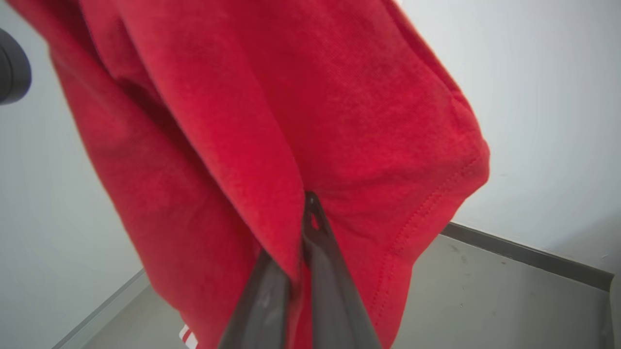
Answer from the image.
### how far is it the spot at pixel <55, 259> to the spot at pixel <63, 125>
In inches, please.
Close to 12.6 inches.

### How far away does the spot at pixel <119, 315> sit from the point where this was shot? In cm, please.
66.6 centimetres from the camera.

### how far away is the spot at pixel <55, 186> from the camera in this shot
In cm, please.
It's roughly 52.7 centimetres from the lens.

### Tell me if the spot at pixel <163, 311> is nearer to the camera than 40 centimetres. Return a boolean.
False

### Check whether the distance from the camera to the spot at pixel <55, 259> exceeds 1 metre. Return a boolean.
False

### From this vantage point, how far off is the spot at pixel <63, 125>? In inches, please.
The camera is 20.1 inches from the spot at pixel <63, 125>.

